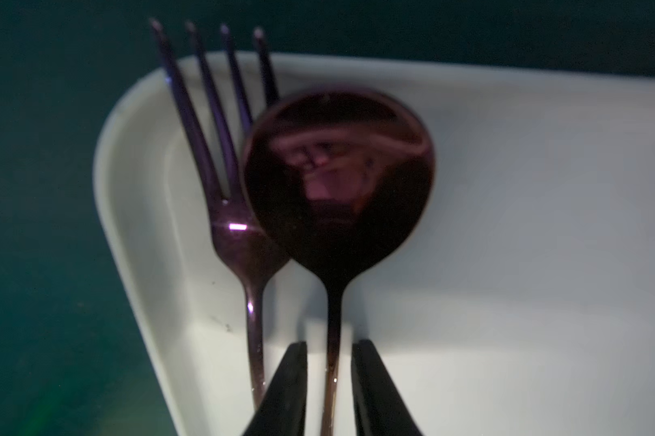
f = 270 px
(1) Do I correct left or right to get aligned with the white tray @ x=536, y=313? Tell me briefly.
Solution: The side of the gripper that the white tray @ x=536, y=313 is on is the right.
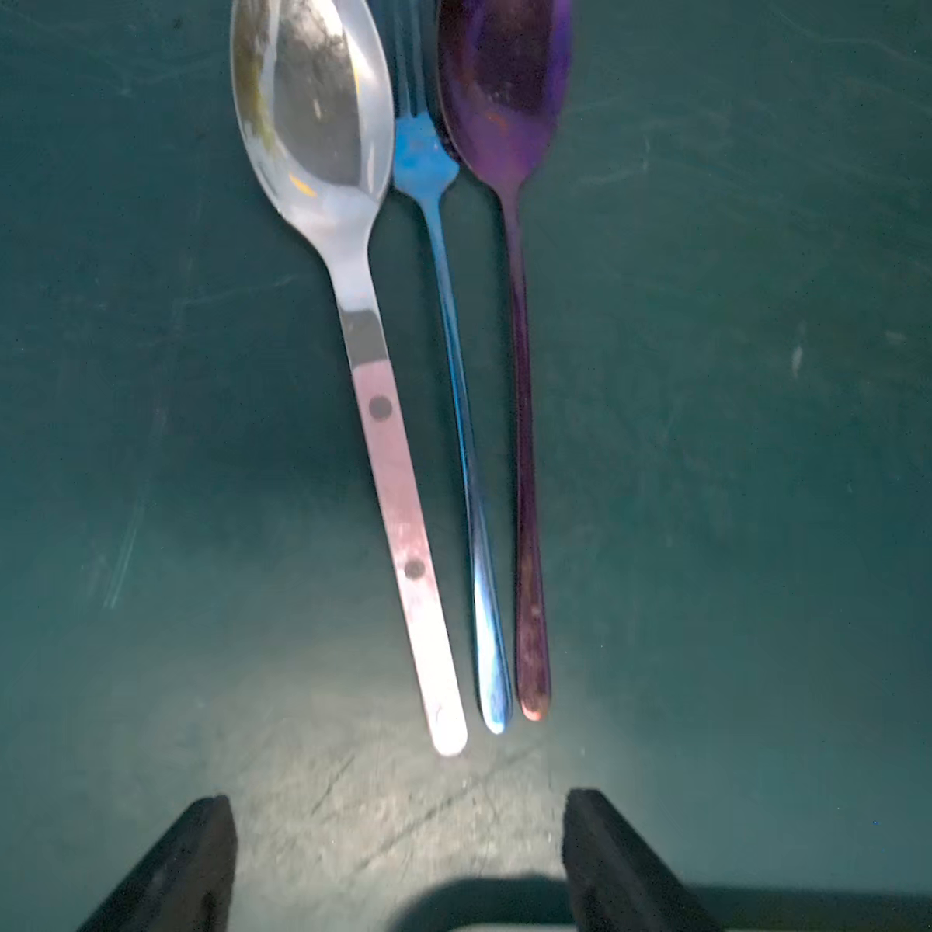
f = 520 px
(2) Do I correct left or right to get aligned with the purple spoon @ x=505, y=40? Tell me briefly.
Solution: The side of the gripper that the purple spoon @ x=505, y=40 is on is the right.
